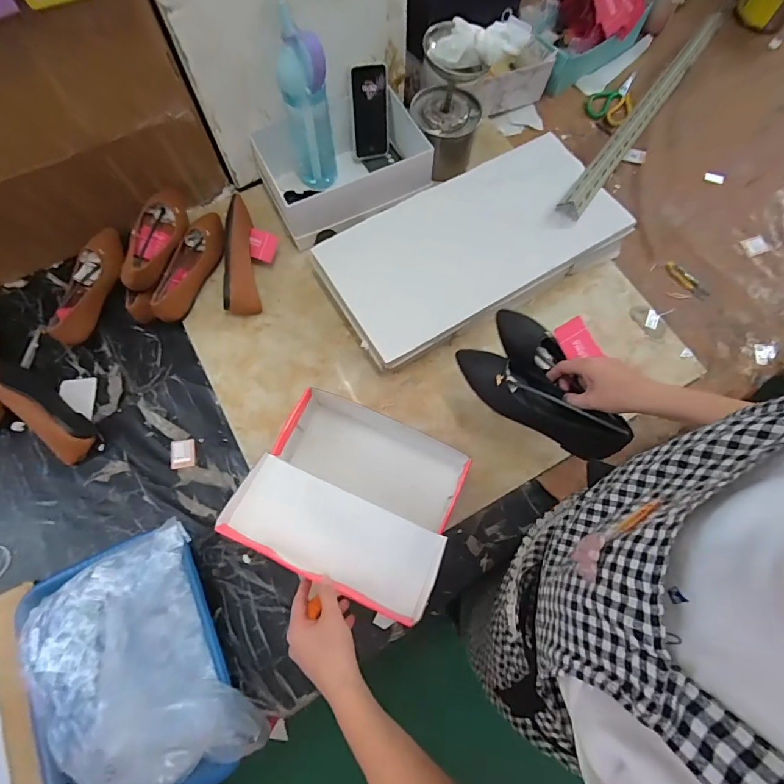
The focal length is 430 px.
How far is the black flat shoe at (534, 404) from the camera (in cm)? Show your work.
Opposite edges: (455, 356), (627, 444)
Physical size across the view ≈ 27.2 cm
Apparent size = sqrt((627 - 455)^2 + (444 - 356)^2) = 193 px
Distance from the camera = focal length * physical size / apparent size = 430 * 27.2 / 193 = 60.6 cm
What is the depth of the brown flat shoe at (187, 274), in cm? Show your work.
Opposite edges: (219, 216), (160, 320)
Physical size across the view ≈ 22.9 cm
Apparent size = sqrt((219 - 160)^2 + (320 - 216)^2) = 120 px
Distance from the camera = focal length * physical size / apparent size = 430 * 22.9 / 120 = 82.1 cm
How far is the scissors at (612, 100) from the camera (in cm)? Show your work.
Opposite edges: (583, 106), (633, 81)
Physical size across the view ≈ 13.3 cm
Apparent size = sqrt((633 - 583)^2 + (106 - 81)^2) = 56 px
Distance from the camera = focal length * physical size / apparent size = 430 * 13.3 / 56 = 102.1 cm
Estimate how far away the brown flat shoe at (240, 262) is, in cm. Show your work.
Opposite edges: (233, 195), (247, 316)
Physical size across the view ≈ 23.3 cm
Apparent size = sqrt((247 - 233)^2 + (316 - 195)^2) = 122 px
Distance from the camera = focal length * physical size / apparent size = 430 * 23.3 / 122 = 82.1 cm
